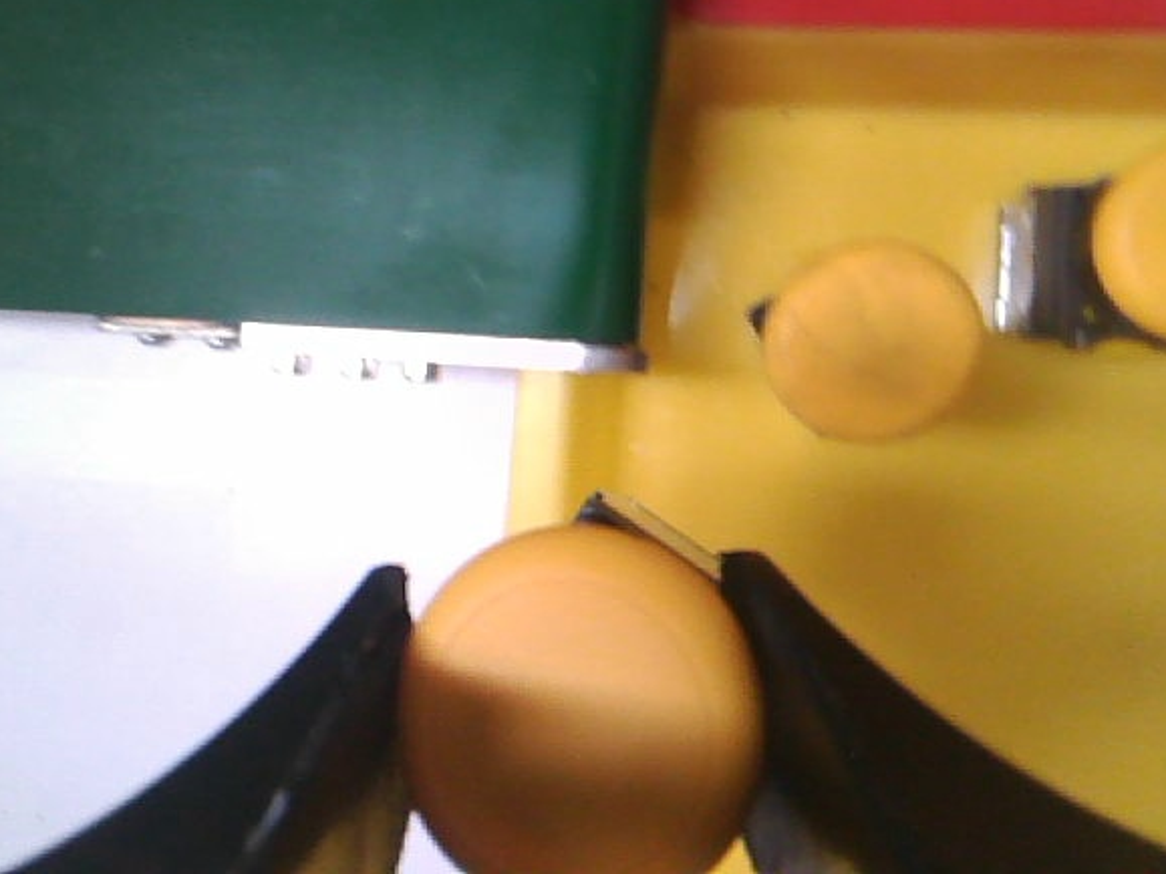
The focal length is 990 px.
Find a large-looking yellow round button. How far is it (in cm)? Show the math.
Position in the image: (1152, 214)
Endpoints: (1149, 160), (1149, 329)
Span in pixels = 329 - 160 = 169 px
Physical span ≈ 2.9 cm
Distance = focal length × physical span / span in pixels = 990 × 2.9 / 169 = 17.0 cm
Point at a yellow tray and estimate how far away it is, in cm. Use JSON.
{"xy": [1013, 556], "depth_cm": 24.7}
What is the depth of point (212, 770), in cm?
7.4
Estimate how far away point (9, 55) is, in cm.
20.6
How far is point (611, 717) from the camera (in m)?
0.089
